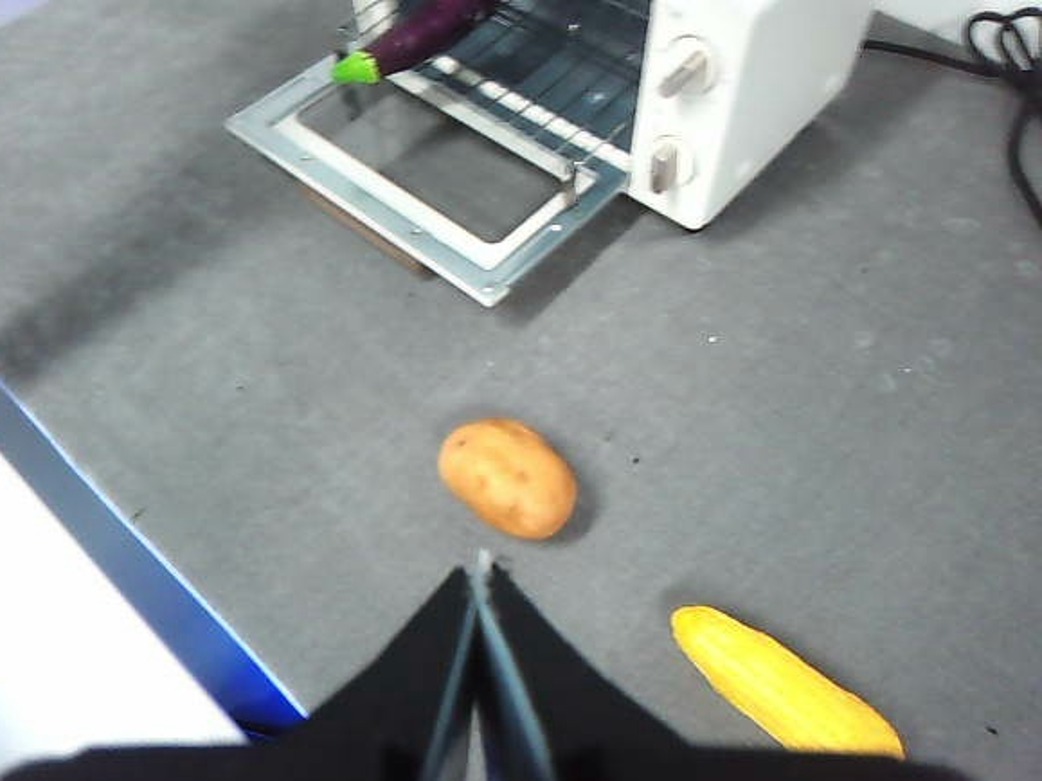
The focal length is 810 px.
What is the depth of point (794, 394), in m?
0.557
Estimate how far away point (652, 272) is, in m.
0.615
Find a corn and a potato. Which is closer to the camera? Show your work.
Corn: pixel (756, 673), depth ≈ 42.8 cm
Potato: pixel (499, 466), depth ≈ 48.0 cm
Depths: 42.8 < 48.0
Closer: corn
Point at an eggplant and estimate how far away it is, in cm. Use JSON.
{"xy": [420, 45], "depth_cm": 60.6}
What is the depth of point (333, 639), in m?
0.487
